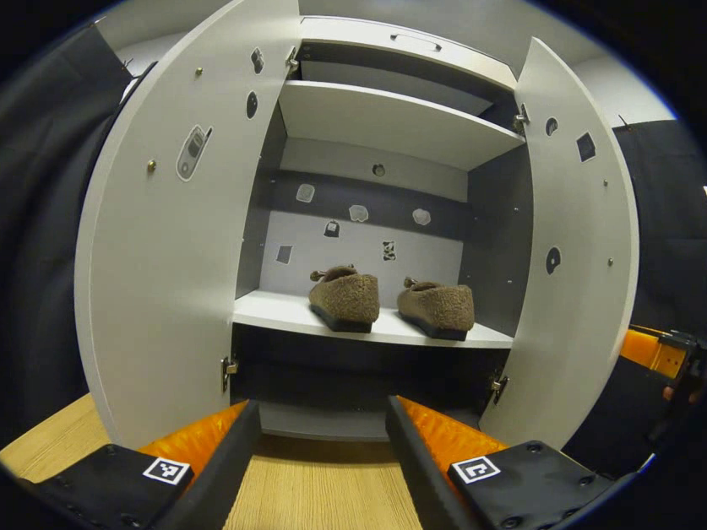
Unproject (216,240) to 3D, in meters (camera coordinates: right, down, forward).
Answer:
(-0.155, -0.034, 0.279)

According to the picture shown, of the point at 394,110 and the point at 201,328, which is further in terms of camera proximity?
the point at 394,110

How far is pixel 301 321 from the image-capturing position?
39.9 centimetres

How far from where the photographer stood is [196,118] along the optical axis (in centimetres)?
16.7

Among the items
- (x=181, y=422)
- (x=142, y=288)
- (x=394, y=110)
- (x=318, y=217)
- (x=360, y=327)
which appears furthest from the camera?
(x=318, y=217)

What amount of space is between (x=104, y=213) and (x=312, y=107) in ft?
1.77

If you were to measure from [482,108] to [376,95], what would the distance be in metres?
0.39

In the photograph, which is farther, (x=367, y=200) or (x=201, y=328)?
(x=367, y=200)

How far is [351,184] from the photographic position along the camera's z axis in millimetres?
657

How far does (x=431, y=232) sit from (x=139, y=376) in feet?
2.28

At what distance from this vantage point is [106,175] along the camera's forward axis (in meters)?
0.09

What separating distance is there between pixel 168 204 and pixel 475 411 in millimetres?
665

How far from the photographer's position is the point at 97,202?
0.295ft

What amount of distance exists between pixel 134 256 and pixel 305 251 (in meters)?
0.53

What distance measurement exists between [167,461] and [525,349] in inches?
20.19

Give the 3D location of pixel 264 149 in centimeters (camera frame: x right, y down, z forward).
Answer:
(-15.9, -25.0, 44.7)

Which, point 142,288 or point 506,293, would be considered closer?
point 142,288

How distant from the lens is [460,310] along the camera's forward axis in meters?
0.38

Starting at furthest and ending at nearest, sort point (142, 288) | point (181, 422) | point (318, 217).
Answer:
point (318, 217) > point (181, 422) > point (142, 288)

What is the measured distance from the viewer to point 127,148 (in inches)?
3.97

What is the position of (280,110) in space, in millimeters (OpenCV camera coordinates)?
(-151, -405, 507)

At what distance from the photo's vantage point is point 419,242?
2.280ft

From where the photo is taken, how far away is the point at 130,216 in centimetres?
12.2
